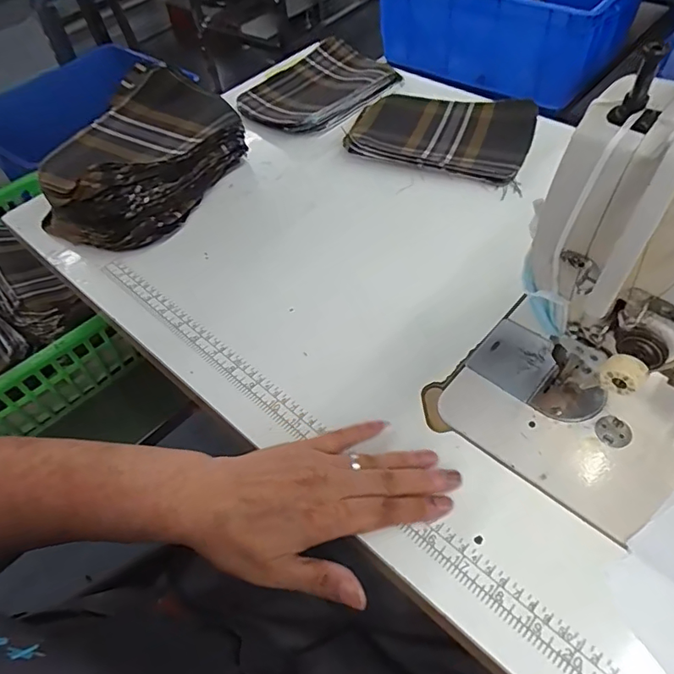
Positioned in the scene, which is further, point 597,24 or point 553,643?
point 597,24

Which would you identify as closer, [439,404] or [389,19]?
[439,404]

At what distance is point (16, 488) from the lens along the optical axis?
310 millimetres

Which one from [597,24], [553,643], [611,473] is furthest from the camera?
[597,24]

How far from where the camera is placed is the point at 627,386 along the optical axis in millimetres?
254

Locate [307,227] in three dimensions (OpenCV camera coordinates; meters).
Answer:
(-0.030, -0.113, 0.521)

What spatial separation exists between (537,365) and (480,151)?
290 millimetres

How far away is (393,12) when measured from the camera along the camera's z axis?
119.5cm

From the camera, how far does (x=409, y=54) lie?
1249mm

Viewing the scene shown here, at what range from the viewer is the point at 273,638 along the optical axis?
471 millimetres

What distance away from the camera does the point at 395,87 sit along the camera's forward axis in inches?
27.26

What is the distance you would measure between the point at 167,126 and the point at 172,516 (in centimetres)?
41.2

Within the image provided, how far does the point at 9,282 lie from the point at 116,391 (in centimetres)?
21.2

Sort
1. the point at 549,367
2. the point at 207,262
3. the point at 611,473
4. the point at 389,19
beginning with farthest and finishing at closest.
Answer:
the point at 389,19 > the point at 207,262 > the point at 549,367 > the point at 611,473

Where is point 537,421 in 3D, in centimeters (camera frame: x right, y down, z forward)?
(15.0, 6.3, 38.1)

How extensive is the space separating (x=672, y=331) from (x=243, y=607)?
0.418 meters

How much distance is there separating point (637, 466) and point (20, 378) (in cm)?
61.0

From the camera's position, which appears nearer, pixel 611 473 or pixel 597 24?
pixel 611 473

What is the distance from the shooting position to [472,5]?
3.589 ft

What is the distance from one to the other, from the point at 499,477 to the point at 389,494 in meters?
0.083

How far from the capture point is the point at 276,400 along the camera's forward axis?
0.407 meters

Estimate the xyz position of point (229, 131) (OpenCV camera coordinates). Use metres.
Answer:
(-0.115, -0.219, 0.541)

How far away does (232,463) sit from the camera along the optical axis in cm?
34.2
